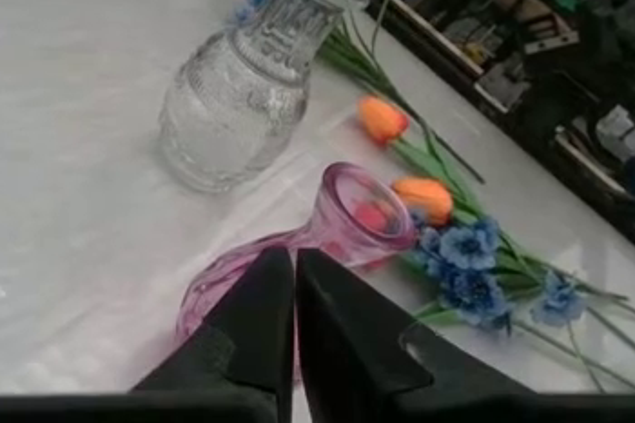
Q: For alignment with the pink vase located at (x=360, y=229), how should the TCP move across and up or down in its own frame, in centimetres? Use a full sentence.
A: The alignment correction needed for the pink vase located at (x=360, y=229) in the end effector's frame is 2.8 centimeters right and 2.4 centimeters down.
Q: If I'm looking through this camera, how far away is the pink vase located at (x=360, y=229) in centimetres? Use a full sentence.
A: From where the picture was taken, the pink vase is about 18.5 centimeters away.
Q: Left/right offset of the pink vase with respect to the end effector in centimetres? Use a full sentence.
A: Measured left/right from the fingertips, the pink vase sits 2.8 centimeters right.
